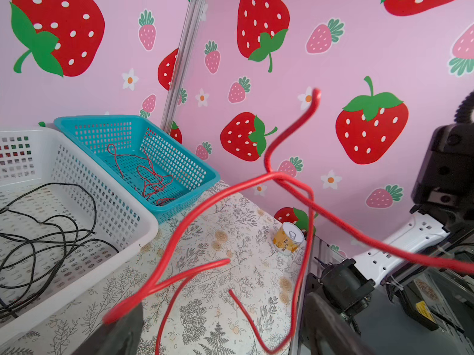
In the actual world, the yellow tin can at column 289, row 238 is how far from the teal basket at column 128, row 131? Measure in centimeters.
57.9 centimeters

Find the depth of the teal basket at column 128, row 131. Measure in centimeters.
Roughly 64.1 centimeters from the viewpoint.

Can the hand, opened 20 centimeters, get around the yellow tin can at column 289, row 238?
yes

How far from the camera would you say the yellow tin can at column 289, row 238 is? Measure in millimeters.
It's about 581 millimeters away.

